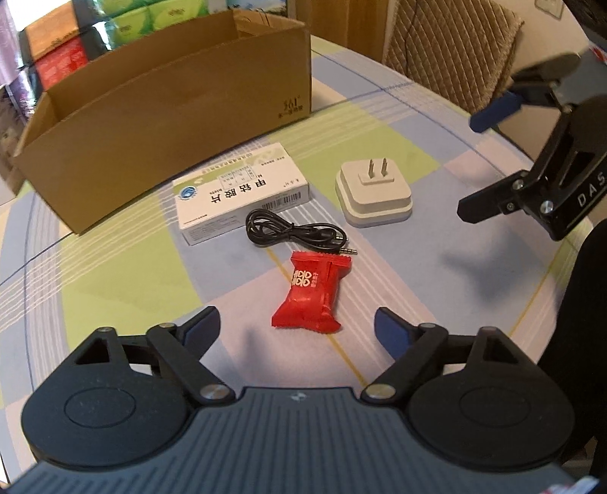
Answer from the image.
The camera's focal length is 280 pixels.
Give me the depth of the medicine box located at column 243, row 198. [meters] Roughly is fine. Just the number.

0.24

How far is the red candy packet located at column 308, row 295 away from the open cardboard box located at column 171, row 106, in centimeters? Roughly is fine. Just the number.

21

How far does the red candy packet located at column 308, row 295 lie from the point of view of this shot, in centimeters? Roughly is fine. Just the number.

19

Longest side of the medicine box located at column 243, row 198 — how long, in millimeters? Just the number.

121

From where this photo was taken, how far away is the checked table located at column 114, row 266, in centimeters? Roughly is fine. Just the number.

24

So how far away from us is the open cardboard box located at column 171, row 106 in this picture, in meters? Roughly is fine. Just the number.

0.23

